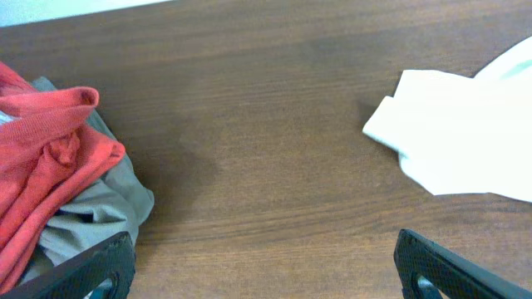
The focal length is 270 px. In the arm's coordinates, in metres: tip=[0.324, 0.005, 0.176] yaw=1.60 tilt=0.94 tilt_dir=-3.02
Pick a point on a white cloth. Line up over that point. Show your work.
White cloth: at (453, 121)
Spot straight below the gripper: (291, 273)
Offset right in the image: about 0.193 m
Offset up in the image: about 0.157 m
Image right, in the arm's axes = (cos(yaw), sin(yaw)) = (cos(1.60), sin(1.60)) = (-0.029, 1.000)
Image up, in the arm's axes = (-sin(yaw), cos(yaw)) = (-1.000, -0.029)
Move = offset right * image right + offset up * image up = 0.193 * (-0.029, 1.000) + 0.157 * (-1.000, -0.029) = (-0.163, 0.188) m
New position = tip + move = (0.324, 0.005) + (-0.163, 0.188) = (0.161, 0.193) m
Distance to move = sqrt((-0.163)^2 + 0.188^2) = 0.249 m
Lined up to begin with (within 0.02 m)? 0.249 >= 0.02, so no
